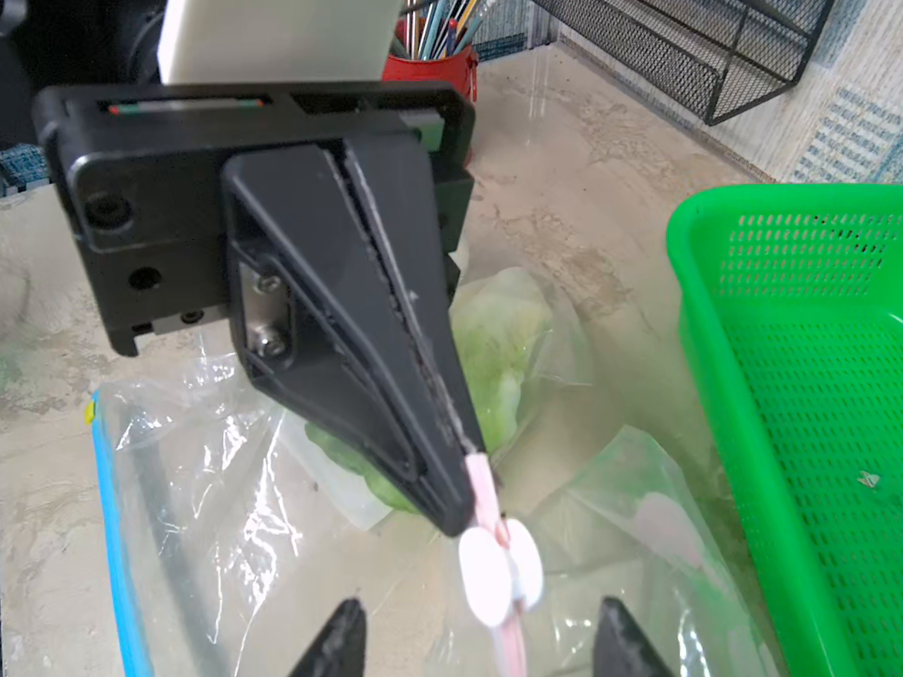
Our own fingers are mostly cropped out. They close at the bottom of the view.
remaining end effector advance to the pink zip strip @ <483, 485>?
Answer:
2 cm
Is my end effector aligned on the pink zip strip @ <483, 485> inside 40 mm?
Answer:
yes
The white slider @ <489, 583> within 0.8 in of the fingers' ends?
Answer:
yes
